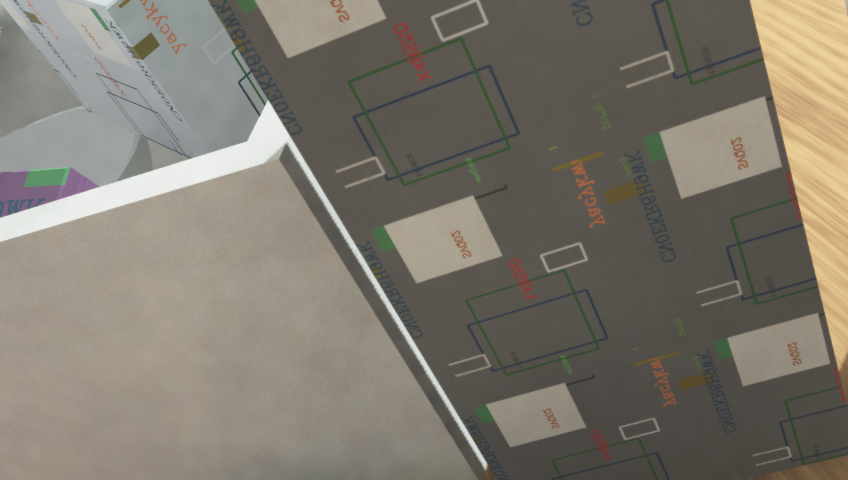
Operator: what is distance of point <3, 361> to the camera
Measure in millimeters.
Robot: 261
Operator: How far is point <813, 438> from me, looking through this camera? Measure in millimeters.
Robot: 225
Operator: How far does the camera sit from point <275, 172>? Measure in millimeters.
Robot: 204
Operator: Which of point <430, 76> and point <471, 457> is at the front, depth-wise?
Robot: point <430, 76>
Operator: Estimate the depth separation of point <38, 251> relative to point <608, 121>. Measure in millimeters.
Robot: 57
